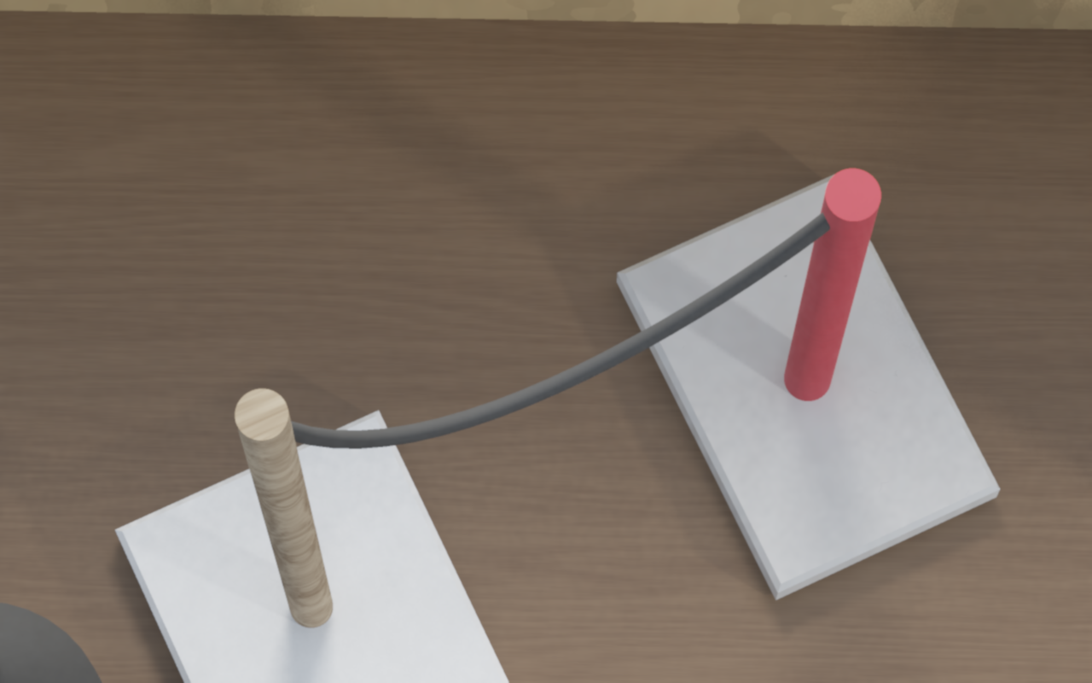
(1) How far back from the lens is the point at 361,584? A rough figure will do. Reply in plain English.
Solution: About 1.3 metres from the camera.
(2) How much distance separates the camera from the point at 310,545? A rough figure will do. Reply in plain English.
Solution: 1.2 metres or so.
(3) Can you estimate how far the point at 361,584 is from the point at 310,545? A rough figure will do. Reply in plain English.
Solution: That's roughly 0.1 metres.
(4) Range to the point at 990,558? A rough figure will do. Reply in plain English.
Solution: That's 1.3 metres.
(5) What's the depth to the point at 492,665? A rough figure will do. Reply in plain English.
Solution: Roughly 1.3 metres.
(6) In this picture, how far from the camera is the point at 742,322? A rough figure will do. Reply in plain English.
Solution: The point at 742,322 sits about 1.3 metres away.
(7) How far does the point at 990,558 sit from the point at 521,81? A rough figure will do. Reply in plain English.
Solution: The distance is about 0.2 metres.
